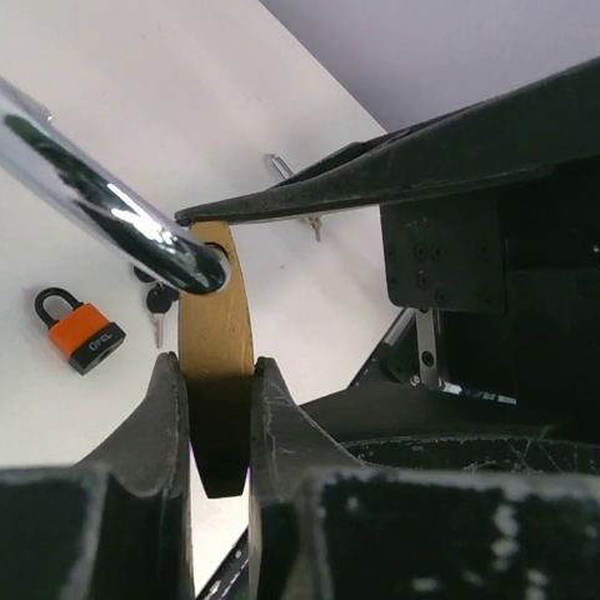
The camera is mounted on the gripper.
Q: How much is the width of the padlock at (86, 336)? Roughly is fine.
A: 4 centimetres
Q: camera to the key at (164, 305) distance pls
Roughly is fine.
A: 47 centimetres
